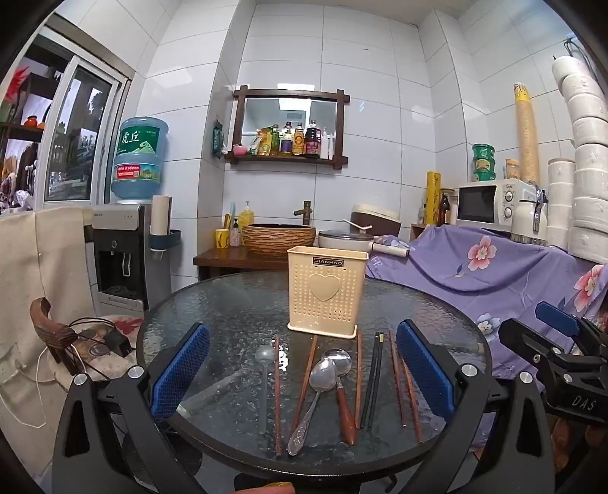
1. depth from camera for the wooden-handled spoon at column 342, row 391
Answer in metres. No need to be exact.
0.26 m
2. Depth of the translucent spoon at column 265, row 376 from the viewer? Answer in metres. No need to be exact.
0.30 m
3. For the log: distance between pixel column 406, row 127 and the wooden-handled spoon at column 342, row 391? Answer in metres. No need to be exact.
1.72 m
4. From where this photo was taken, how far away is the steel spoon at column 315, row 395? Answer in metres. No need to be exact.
0.26 m
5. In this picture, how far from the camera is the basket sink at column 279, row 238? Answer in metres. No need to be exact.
1.06 m
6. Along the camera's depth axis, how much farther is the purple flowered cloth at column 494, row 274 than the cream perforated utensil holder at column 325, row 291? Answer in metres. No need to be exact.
0.27 m
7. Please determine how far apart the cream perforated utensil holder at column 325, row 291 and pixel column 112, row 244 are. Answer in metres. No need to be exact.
0.96 m
